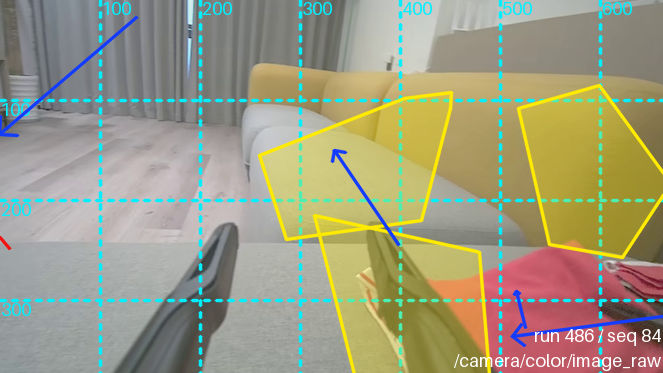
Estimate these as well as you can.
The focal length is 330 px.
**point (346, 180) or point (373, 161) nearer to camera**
point (346, 180)

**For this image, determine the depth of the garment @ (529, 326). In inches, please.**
9.8in

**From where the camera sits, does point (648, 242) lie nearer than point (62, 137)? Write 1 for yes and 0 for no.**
1

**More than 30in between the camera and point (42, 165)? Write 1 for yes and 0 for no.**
1

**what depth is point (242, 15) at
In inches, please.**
128.9in

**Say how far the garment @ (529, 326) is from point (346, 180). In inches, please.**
22.2in

